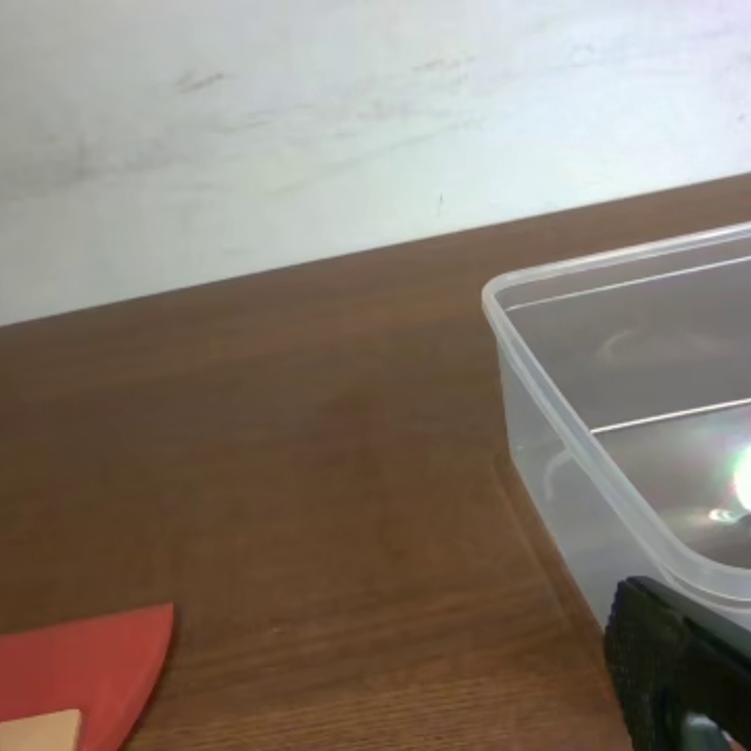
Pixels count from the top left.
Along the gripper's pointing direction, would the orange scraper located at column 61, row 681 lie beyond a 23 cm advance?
no
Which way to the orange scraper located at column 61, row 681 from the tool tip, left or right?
left
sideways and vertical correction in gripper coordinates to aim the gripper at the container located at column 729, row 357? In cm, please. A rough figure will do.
right 22 cm, then down 7 cm
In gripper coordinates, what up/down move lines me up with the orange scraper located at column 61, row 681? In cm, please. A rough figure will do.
down 16 cm
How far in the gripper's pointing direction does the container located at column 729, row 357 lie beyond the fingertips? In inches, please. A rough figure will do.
~9 in
